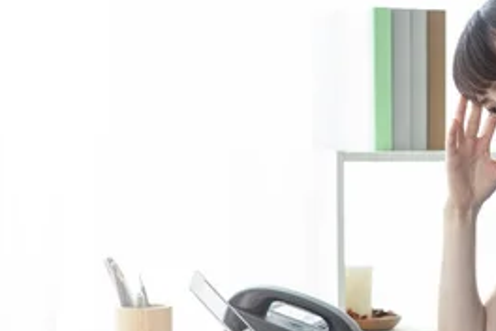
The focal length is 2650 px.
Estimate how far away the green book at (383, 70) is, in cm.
405.8
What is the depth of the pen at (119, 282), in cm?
356.2
